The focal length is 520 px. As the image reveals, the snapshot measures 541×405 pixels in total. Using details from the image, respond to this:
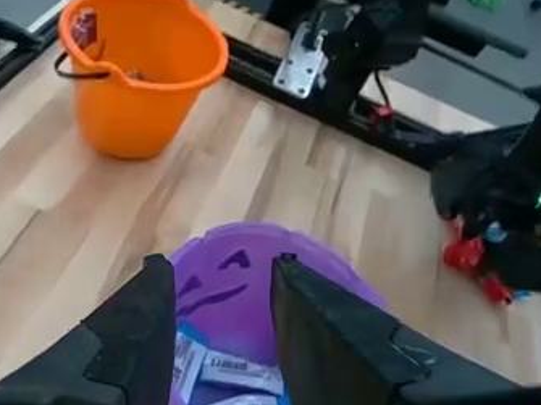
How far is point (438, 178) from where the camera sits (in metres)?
0.560

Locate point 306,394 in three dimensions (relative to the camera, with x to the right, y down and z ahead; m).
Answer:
(0.005, 0.031, 0.089)

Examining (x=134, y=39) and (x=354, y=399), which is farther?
(x=134, y=39)

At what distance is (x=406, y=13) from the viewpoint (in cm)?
62.6

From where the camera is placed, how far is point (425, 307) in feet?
1.948

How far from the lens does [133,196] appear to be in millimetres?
538

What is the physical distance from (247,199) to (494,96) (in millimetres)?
2501

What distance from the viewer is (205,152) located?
0.618 meters

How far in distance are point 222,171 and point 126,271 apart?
7.11 inches

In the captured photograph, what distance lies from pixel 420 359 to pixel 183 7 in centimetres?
54.7

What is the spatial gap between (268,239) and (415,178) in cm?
37.9

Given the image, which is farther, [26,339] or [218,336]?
[218,336]

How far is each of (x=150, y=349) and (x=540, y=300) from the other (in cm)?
68.6

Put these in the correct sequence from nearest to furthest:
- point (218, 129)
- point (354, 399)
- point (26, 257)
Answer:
point (354, 399)
point (26, 257)
point (218, 129)

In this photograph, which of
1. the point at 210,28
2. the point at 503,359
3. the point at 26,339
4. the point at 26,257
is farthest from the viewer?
the point at 503,359

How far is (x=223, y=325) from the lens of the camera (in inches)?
18.26

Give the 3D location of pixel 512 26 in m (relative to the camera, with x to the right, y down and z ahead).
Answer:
(0.428, -0.318, 1.019)

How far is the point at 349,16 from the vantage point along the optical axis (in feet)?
2.290

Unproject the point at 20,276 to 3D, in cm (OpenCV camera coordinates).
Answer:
(-22.2, 6.7, 43.6)

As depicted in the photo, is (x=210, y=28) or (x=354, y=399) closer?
(x=354, y=399)

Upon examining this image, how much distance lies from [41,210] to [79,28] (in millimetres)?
193

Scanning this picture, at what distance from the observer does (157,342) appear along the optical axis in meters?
0.076

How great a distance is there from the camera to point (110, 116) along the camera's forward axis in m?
0.494
